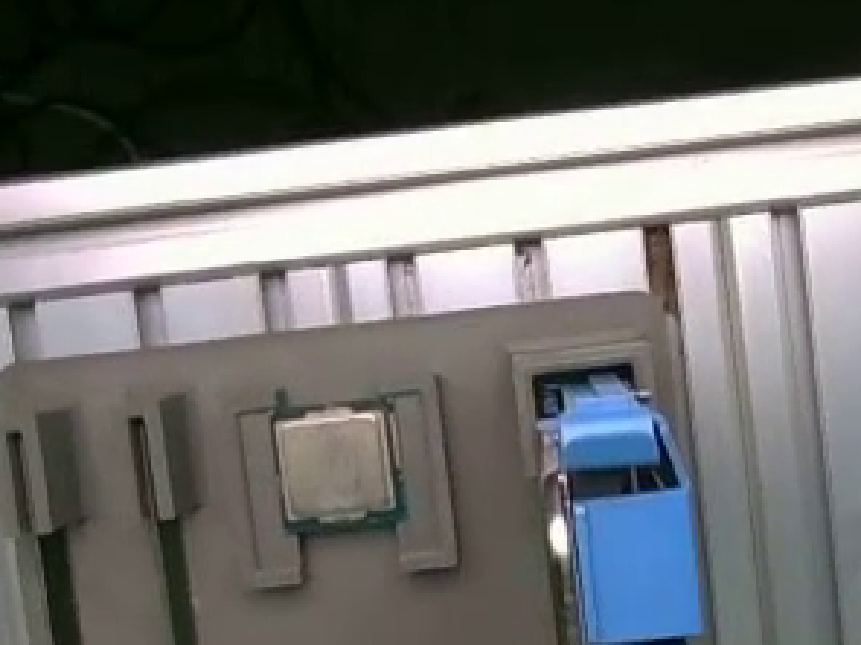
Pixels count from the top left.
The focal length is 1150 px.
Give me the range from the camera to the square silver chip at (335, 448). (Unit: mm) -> 338
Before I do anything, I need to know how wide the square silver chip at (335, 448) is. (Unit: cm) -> 3.5
